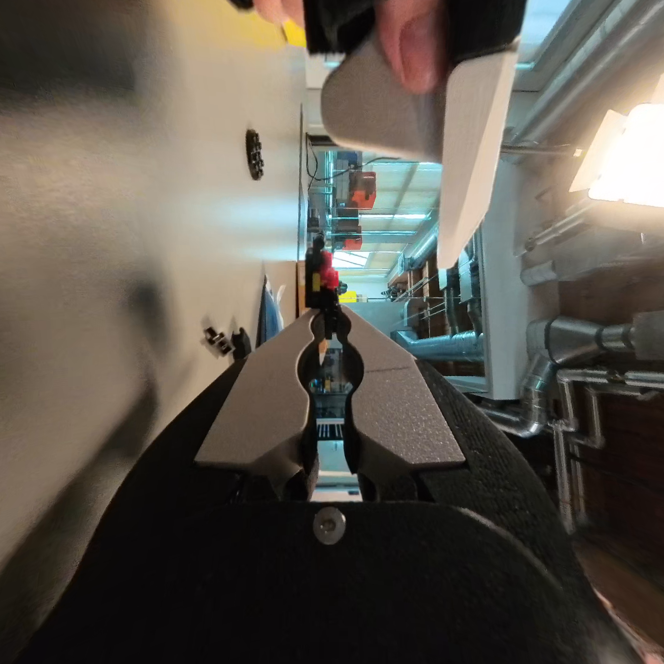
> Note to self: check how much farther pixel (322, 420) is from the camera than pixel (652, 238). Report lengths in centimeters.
239.5 cm.
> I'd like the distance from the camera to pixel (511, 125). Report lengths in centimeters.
293.0 cm.
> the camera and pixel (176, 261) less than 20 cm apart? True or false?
True.
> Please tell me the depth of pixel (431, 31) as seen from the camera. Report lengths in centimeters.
7.4 cm.
